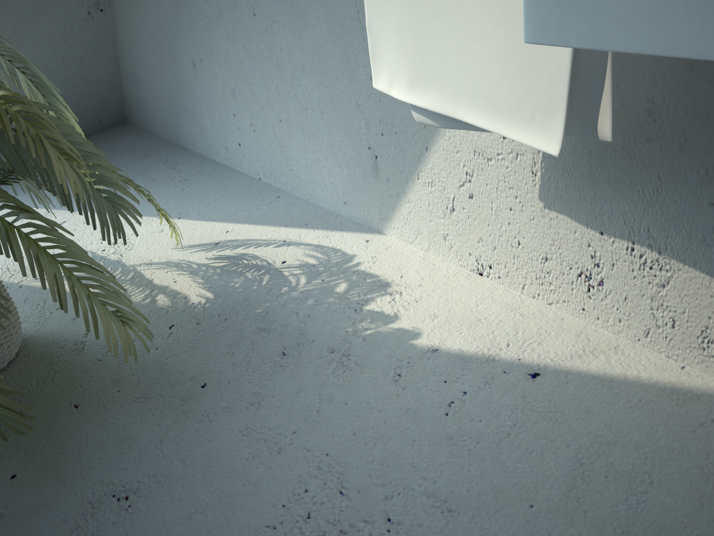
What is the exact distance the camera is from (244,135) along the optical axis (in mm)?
2102

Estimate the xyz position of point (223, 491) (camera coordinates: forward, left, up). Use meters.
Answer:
(1.08, 0.23, -0.39)

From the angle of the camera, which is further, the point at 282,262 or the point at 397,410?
the point at 282,262

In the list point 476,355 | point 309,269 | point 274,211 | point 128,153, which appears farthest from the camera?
point 128,153

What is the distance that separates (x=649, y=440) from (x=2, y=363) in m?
1.39

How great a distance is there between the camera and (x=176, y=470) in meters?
1.13

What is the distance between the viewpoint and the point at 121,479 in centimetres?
114

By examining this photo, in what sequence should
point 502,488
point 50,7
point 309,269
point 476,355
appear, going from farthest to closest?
point 50,7
point 309,269
point 476,355
point 502,488

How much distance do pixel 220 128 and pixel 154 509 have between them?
148 centimetres

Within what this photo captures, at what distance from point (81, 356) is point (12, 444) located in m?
0.26

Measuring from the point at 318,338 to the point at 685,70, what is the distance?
2.85 feet

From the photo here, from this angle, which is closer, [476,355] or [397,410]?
[397,410]

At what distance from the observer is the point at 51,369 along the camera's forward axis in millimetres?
1454

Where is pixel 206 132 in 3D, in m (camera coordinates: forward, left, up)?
(2.35, 0.57, 0.51)

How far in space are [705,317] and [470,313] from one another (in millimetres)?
463

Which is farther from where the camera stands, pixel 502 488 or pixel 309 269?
pixel 309 269

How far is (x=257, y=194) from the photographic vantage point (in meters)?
2.08

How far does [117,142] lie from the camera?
2.80 m

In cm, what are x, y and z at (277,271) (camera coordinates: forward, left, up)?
(165, 21, -1)

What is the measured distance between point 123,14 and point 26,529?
6.58 feet

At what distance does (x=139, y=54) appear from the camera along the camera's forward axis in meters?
2.49

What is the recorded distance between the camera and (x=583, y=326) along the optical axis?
1.27 m

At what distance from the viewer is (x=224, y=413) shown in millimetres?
1236
